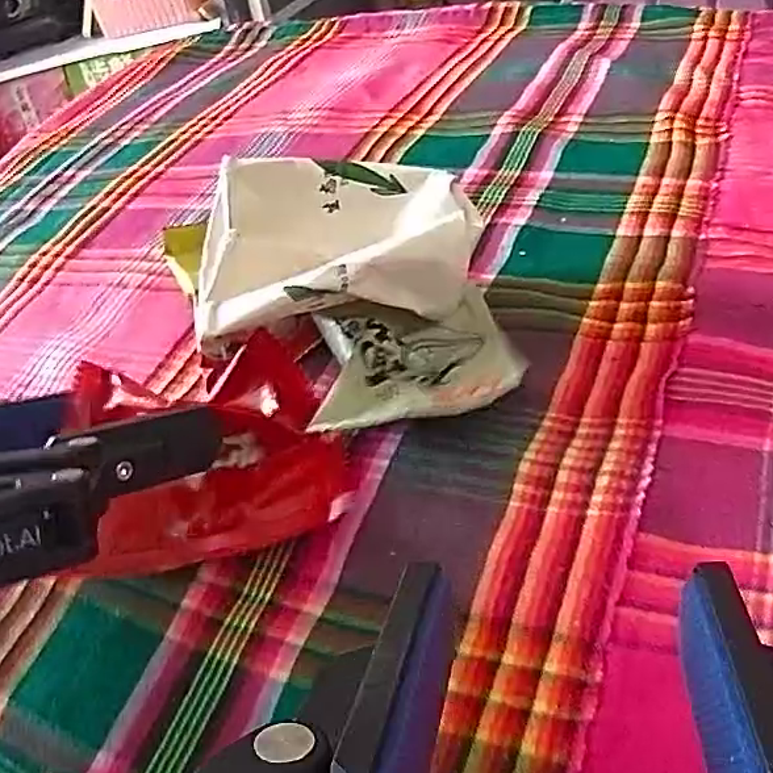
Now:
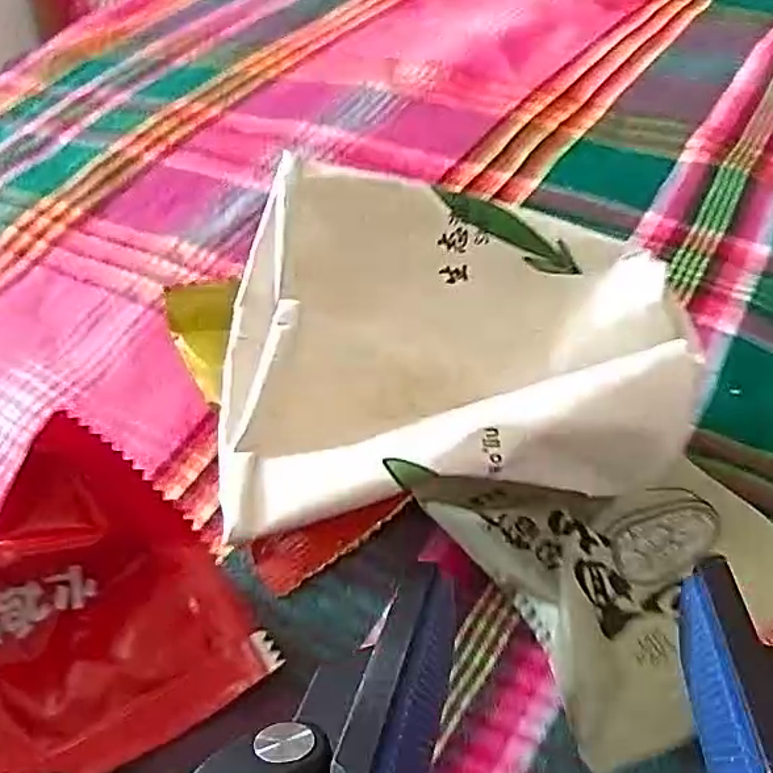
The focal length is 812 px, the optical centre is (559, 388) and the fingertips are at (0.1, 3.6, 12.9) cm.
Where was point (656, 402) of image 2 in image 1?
[447, 242]
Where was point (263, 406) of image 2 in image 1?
[219, 278]
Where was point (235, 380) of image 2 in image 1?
[205, 274]
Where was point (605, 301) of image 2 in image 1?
[419, 203]
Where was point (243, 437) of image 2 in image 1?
[209, 293]
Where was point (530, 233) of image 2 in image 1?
[373, 174]
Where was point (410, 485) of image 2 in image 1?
[301, 302]
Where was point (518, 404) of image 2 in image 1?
[360, 249]
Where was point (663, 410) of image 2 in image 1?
[452, 248]
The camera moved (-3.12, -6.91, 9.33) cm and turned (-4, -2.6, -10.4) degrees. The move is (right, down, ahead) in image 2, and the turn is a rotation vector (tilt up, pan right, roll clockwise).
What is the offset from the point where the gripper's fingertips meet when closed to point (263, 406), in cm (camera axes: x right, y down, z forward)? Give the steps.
Same point in image 1: (219, 278)
Lens distortion: too large to triangulate
Depth ≈ 13.2 cm
Right of the camera ≈ -5.1 cm
Down from the camera ≈ 0.3 cm
From the fingertips = (right, down, depth) - fingertips = (-5.1, 0.3, 13.2) - (0.1, 3.6, 12.9) = (-5.2, -3.3, 0.3) cm
If I closed now, would that point be between the fingertips? no
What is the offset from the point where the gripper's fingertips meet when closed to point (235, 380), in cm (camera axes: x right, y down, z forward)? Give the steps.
Same point in image 1: (205, 274)
Lens distortion: too large to triangulate
Depth ≈ 13.8 cm
Right of the camera ≈ -5.8 cm
Down from the camera ≈ -0.1 cm
From the fingertips = (right, down, depth) - fingertips = (-5.8, -0.1, 13.8) - (0.1, 3.6, 12.9) = (-5.9, -3.7, 0.9) cm
If I closed now, would that point be between the fingertips? no
